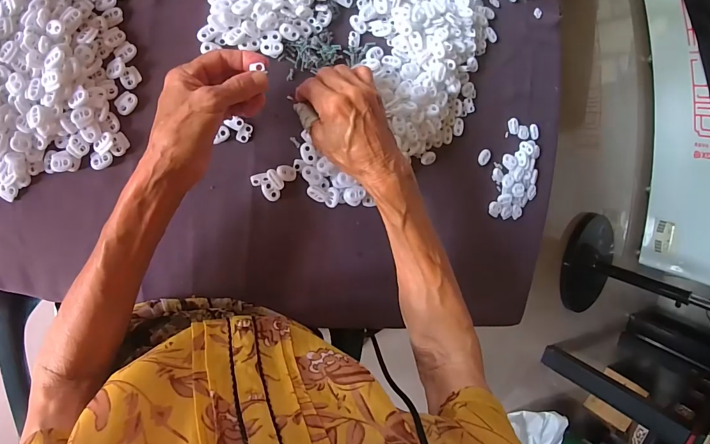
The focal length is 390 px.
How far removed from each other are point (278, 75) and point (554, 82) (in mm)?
444

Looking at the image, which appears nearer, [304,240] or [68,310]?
[68,310]

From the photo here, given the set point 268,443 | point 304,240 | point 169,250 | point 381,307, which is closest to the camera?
point 268,443

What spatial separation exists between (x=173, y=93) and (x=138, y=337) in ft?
0.741

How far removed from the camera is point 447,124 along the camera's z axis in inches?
17.99

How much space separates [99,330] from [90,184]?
0.142 metres

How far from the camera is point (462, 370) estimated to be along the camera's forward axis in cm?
34.1

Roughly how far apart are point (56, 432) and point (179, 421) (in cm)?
8.7

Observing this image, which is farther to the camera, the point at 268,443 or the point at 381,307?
the point at 381,307

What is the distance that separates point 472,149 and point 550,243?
1.084m

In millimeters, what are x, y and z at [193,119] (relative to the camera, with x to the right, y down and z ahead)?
(-111, -72, 251)

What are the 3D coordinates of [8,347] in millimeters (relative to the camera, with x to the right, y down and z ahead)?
(-380, 150, 297)

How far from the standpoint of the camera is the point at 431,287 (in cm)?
36.7

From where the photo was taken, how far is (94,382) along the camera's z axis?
10.09 inches

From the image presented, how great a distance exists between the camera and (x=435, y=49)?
0.415m

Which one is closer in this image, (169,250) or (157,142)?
(157,142)

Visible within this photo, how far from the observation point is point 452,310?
1.203ft

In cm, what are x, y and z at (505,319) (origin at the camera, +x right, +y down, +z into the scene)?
(24.4, 15.0, 57.8)

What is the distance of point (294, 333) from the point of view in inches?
13.53

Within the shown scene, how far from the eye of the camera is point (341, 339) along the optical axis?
0.486 metres

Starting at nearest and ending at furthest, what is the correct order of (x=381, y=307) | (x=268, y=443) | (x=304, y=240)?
(x=268, y=443) < (x=304, y=240) < (x=381, y=307)

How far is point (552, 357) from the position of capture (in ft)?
4.655

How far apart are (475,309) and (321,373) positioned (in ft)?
1.093
